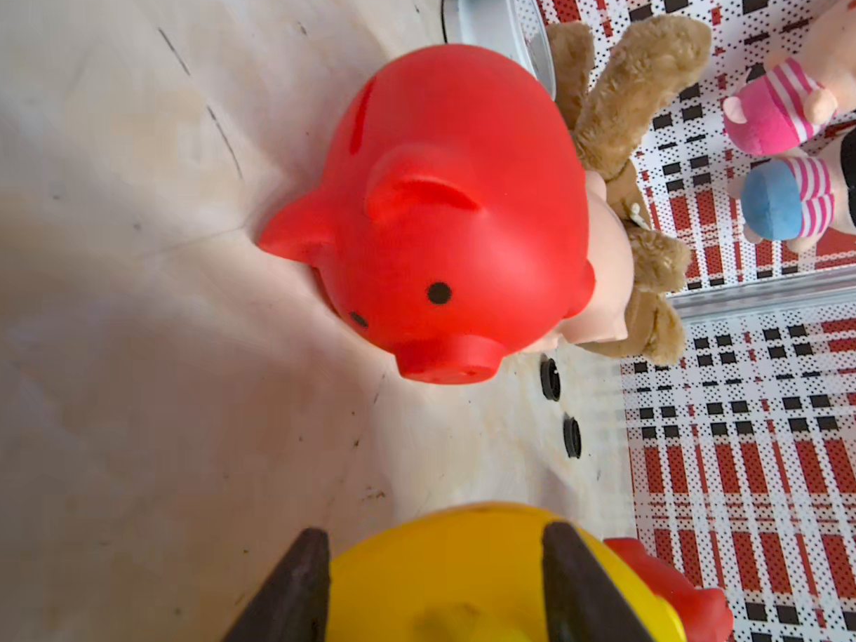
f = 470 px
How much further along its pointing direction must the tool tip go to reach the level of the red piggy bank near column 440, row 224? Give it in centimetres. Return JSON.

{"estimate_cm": 6.6}

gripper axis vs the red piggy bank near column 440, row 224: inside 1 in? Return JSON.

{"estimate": false}

